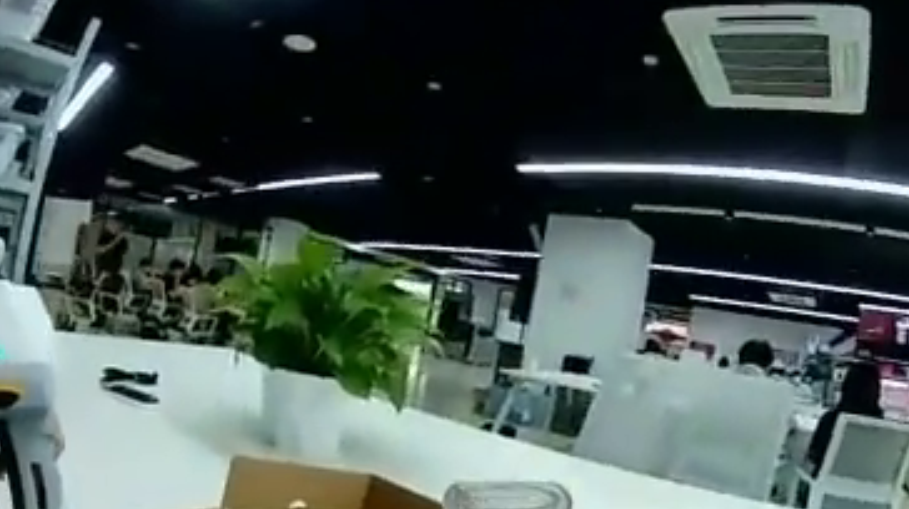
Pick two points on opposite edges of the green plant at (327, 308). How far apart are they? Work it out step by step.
Physical size ≈ 18.2 cm
Edge pixels: (303, 374), (344, 264)
Size in the image = √((344 − 303)² + (374 − 264)²) = 117 px
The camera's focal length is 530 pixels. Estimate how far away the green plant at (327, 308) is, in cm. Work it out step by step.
Depth = focal length × physical size ÷ size in the image = 530 × 18.2 ÷ 117 = 82.4 cm
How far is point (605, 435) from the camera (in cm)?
119.3
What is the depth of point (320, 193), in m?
4.944
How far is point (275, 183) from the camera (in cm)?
476.7
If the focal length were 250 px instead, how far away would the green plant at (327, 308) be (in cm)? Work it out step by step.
Depth = focal length × physical size ÷ size in the image = 250 × 18.2 ÷ 117 = 38.9 cm
